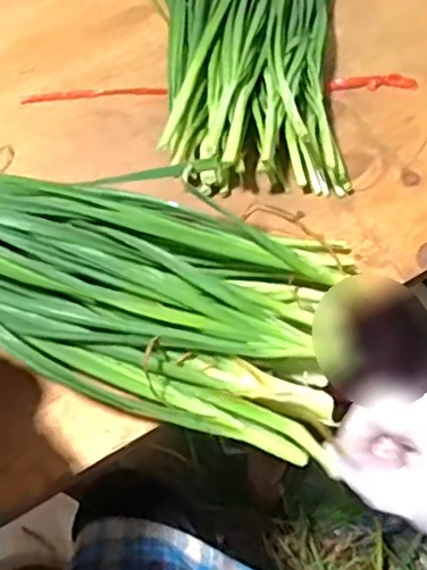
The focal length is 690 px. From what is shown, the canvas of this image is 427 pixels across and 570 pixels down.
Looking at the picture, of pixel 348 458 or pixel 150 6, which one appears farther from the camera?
pixel 150 6

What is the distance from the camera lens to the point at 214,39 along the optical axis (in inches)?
20.37

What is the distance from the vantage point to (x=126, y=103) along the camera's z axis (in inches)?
21.83

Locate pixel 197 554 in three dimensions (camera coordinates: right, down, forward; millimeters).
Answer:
(-12, 203, 520)

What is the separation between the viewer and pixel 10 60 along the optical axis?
58.4 centimetres

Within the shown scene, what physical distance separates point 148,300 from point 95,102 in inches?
9.15

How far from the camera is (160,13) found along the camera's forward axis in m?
0.616

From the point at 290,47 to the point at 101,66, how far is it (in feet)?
0.536

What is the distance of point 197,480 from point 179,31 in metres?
0.570

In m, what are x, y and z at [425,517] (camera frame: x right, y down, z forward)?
(0.099, 0.108, 0.320)

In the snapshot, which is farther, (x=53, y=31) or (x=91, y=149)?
(x=53, y=31)

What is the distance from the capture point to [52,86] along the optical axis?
56.6 centimetres

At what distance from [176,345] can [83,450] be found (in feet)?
0.290

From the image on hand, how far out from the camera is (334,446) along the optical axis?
0.352 metres

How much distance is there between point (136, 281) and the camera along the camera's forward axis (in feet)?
1.305

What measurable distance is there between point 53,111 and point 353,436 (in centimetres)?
35.9

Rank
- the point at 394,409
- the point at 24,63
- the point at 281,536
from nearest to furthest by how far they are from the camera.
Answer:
the point at 394,409 < the point at 24,63 < the point at 281,536

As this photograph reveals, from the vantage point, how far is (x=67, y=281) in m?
0.393

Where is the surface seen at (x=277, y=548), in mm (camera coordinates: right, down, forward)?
(84, 344, 898)

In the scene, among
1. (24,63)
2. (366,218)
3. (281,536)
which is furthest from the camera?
(281,536)

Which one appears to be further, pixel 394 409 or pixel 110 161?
pixel 110 161

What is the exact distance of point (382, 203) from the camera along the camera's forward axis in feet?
1.698
